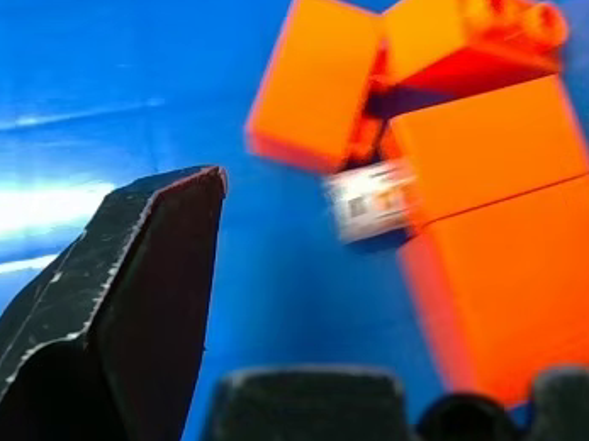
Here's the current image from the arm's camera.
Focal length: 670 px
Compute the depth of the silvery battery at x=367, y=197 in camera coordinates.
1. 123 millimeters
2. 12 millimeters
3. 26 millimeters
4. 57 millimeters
1
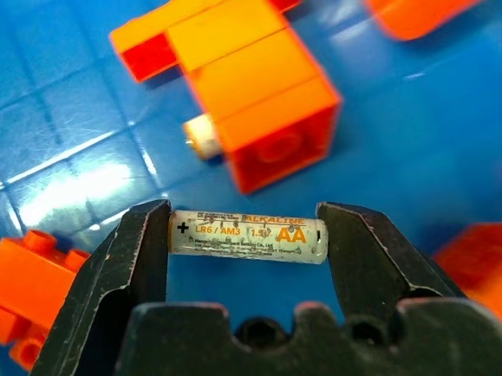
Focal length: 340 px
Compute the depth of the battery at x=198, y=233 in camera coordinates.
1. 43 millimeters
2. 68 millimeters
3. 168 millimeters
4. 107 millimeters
4
